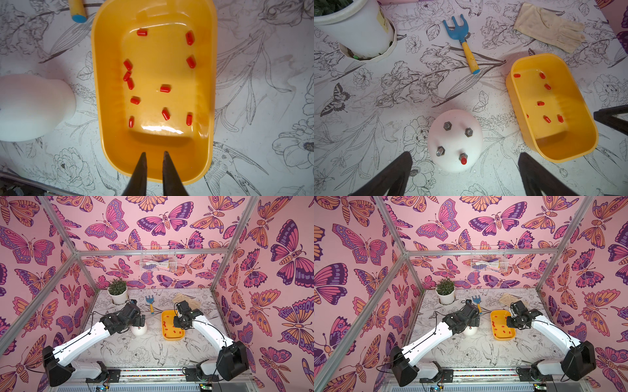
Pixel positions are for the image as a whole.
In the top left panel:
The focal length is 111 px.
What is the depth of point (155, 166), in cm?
18.2
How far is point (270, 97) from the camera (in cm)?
17.5
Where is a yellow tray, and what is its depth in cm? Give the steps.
Location: (95, 68)
Edge pixels: (95, 92), (215, 92)
Span in the image = 215 - 95 = 120 px
Real span: about 16.5 cm
Depth = focal length * real span / span in the image = 111 * 16.5 / 120 = 15.3 cm
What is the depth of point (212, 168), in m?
0.210
